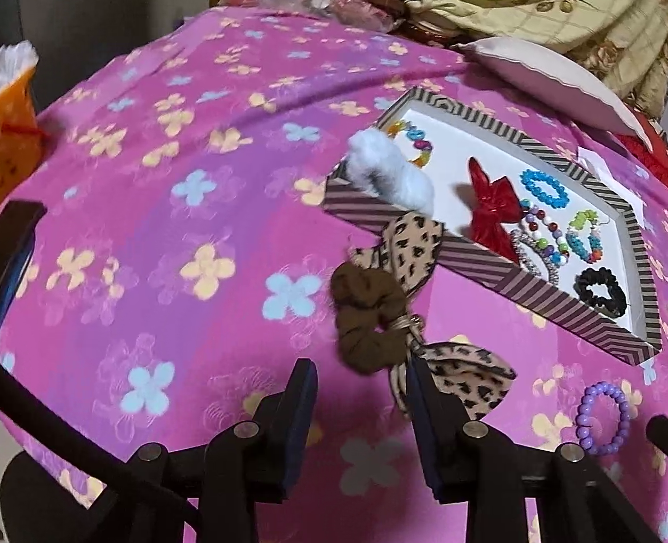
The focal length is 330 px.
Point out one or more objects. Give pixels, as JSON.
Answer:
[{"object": "white fluffy band", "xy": [389, 176]}]

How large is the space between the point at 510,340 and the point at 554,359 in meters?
0.044

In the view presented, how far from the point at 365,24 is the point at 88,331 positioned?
85.5cm

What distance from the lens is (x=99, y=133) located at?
0.984 ft

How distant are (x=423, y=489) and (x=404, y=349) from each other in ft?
0.278

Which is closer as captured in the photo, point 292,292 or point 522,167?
point 292,292

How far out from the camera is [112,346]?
175 millimetres

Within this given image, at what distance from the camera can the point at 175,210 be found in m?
0.241

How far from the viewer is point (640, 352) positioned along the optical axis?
0.185 metres

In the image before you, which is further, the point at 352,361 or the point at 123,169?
the point at 123,169

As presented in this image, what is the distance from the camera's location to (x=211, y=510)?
5.0 centimetres

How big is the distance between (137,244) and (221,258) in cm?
7.3

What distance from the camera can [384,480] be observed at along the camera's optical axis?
0.153 m

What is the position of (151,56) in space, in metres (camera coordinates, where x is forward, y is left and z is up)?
(0.422, 0.332, 0.380)

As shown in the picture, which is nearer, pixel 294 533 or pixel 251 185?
pixel 294 533

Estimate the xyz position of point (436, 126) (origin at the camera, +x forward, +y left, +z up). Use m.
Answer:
(0.356, -0.120, 0.177)

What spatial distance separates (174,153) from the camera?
0.270 metres

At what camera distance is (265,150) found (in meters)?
0.293
